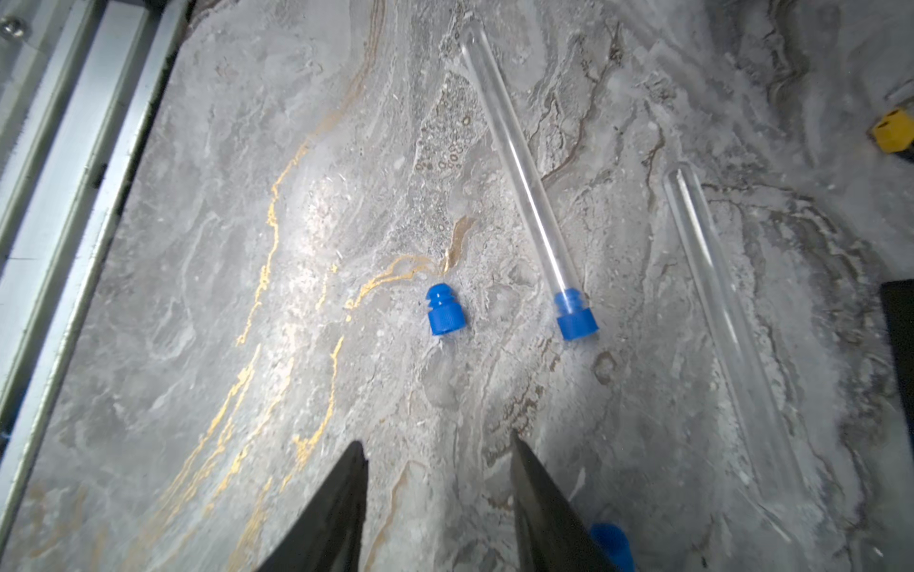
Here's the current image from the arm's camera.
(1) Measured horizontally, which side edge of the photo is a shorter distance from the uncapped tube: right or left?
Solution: right
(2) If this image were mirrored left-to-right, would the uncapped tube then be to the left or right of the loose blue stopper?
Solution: left
